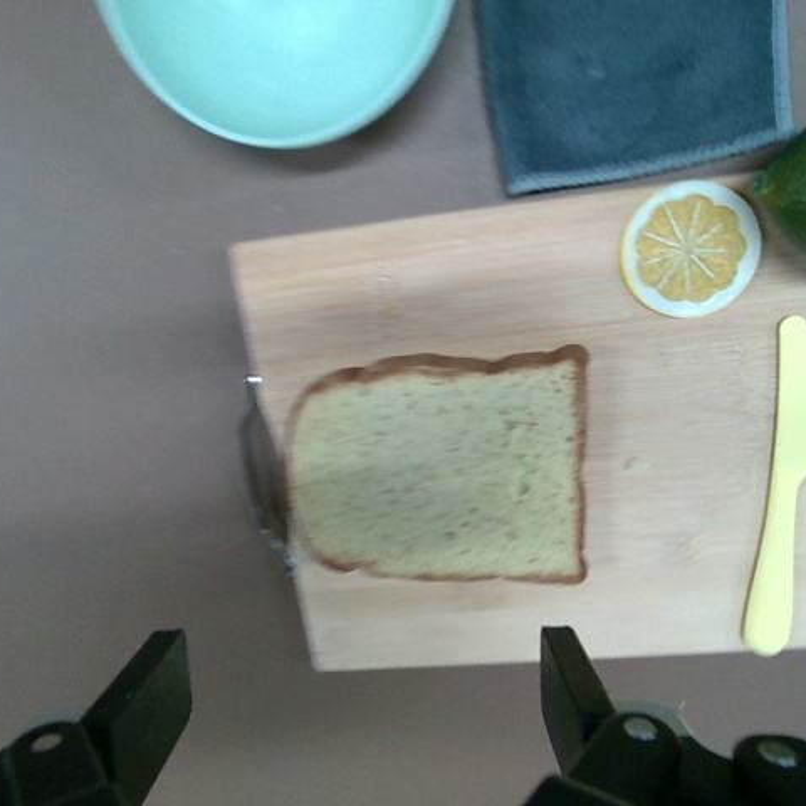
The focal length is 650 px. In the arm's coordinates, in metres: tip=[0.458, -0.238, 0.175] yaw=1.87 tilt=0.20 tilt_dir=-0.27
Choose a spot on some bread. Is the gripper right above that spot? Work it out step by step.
Bread: pixel (432, 465)
Going straight down, the gripper lands at: (417, 442)
Gap right in the picture ≈ 0.007 m
Gap up in the picture ≈ -0.013 m
Picture right, in the arm's axes = (cos(yaw), sin(yaw)) = (cos(1.87), sin(1.87)) = (-0.295, 0.956)
Picture up, in the arm's axes = (-sin(yaw), cos(yaw)) = (-0.956, -0.295)
Move = gap right * picture right + gap up * picture up = 0.007 * (-0.295, 0.956) + (-0.013) * (-0.956, -0.295) = (0.010, 0.011) m
Target = tip + move = (0.458, -0.238) + (0.010, 0.011) = (0.468, -0.227) m
Length of the move = sqrt(0.010^2 + 0.011^2) = 0.015 m
Lined up (within 0.02 m)? 0.015 < 0.02, so yes
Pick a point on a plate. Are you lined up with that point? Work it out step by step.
Plate: pixel (272, 74)
Going straight down, the gripper lands at: (417, 442)
Gap right in the picture ≈ -0.062 m
Gap up in the picture ≈ 0.162 m
Picture right, in the arm's axes = (cos(yaw), sin(yaw)) = (cos(1.87), sin(1.87)) = (-0.295, 0.956)
Picture up, in the arm's axes = (-sin(yaw), cos(yaw)) = (-0.956, -0.295)
Move = gap right * picture right + gap up * picture up = -0.062 * (-0.295, 0.956) + 0.162 * (-0.956, -0.295) = (-0.137, -0.107) m
Target = tip + move = (0.458, -0.238) + (-0.137, -0.107) = (0.321, -0.345) m
Length of the move = sqrt((-0.137)^2 + (-0.107)^2) = 0.174 m
Lined up (within 0.02 m)? 0.174 >= 0.02, so no
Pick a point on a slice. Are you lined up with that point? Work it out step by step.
Slice: pixel (690, 244)
Going straight down, the gripper lands at: (417, 442)
Gap right in the picture ≈ 0.119 m
Gap up in the picture ≈ 0.090 m
Picture right, in the arm's axes = (cos(yaw), sin(yaw)) = (cos(1.87), sin(1.87)) = (-0.295, 0.956)
Picture up, in the arm's axes = (-sin(yaw), cos(yaw)) = (-0.956, -0.295)
Move = gap right * picture right + gap up * picture up = 0.119 * (-0.295, 0.956) + 0.090 * (-0.956, -0.295) = (-0.121, 0.087) m
Target = tip + move = (0.458, -0.238) + (-0.121, 0.087) = (0.337, -0.151) m
Length of the move = sqrt((-0.121)^2 + 0.087^2) = 0.149 m
Lined up (within 0.02 m)? 0.149 >= 0.02, so no
